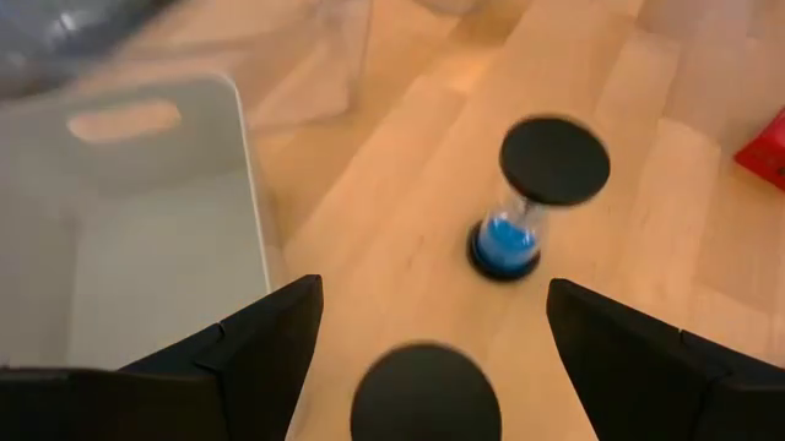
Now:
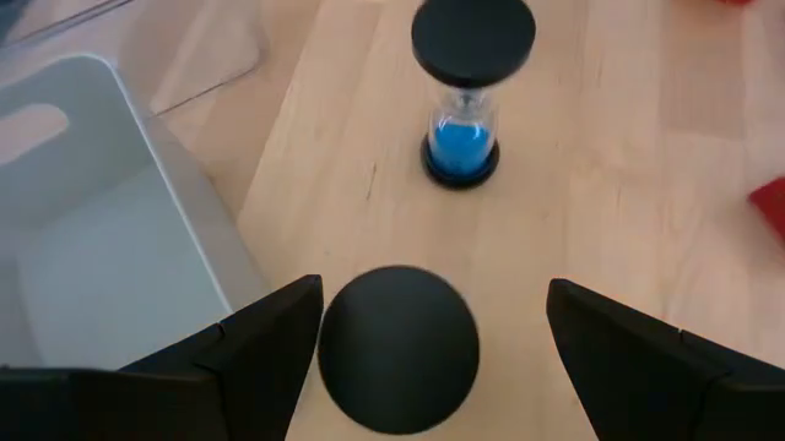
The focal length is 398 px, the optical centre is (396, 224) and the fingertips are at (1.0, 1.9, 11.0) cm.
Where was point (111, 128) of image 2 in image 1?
[212, 134]
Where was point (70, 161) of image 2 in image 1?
[166, 151]
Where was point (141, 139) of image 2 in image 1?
[241, 149]
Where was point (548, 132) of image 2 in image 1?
[588, 255]
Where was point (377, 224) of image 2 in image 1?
[411, 290]
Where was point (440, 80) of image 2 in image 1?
[514, 187]
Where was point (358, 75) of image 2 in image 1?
[430, 151]
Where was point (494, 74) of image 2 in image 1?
[565, 201]
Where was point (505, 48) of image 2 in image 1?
[580, 182]
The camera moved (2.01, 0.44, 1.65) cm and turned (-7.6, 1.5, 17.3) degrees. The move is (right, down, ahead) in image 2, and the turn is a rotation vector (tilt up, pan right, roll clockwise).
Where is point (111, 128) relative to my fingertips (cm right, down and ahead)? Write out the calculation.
Match in image 1: (212, 134)
Lens distortion: small
Corrected for the turn = (212, 134) rotated by (7.6, -1.5, -17.3) degrees = (166, 140)
Parallax in x = 166 - 111 = 55 px
Pixels from centre = 166 - 396 = -230 px
Depth = (focal length × move right - pixels from centre × move ahead) / parallax = (398 × 2.01 - (-230) × 1.65) / 55 = (799.98 - (-379.5)) / 55 = 1179.48 / 55 = 21.4 cm
Right of the camera ≈ -15.5 cm
Down from the camera ≈ -5.3 cm
From the fingertips = (right, down, depth) - fingertips = (-15.5, -5.3, 21.4) - (1.0, 1.9, 11.0) = (-16.5, -7.2, 10.4) cm
Between the fingers? no
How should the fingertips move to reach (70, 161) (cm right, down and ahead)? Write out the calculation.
Match in image 1: (166, 151)
Lens distortion: small
Corrected for the turn = (166, 151) rotated by (7.6, -1.5, -17.3) degrees = (127, 171)
Parallax in x = 127 - 70 = 57 px
Pixels from centre = 127 - 396 = -269 px
Depth = (focal length × move right - pixels from centre × move ahead) / parallax = (398 × 2.01 - (-269) × 1.65) / 57 = (799.98 - (-443.85)) / 57 = 1243.83 / 57 = 21.8 cm
Right of the camera ≈ -18.1 cm
Down from the camera ≈ -3.5 cm
From the fingertips = (right, down, depth) - fingertips = (-18.1, -3.5, 21.8) - (1.0, 1.9, 11.0) = (-19.1, -5.4, 10.8) cm
Between the fingers? no
